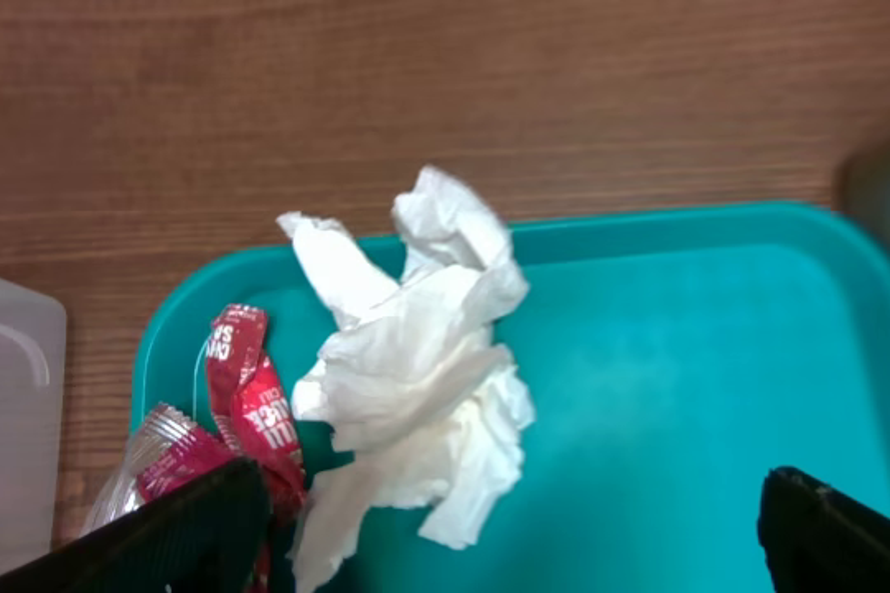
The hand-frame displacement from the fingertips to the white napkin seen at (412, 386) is 1.3 in left, 1.0 in down and 2.7 in forward.
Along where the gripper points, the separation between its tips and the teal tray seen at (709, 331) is 4.9 in.
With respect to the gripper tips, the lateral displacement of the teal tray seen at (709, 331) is 3.2 in right.
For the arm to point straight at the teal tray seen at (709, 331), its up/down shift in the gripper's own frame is 1.5 in down.
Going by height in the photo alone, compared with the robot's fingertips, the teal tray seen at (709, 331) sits higher.
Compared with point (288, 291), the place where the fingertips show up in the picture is lower.
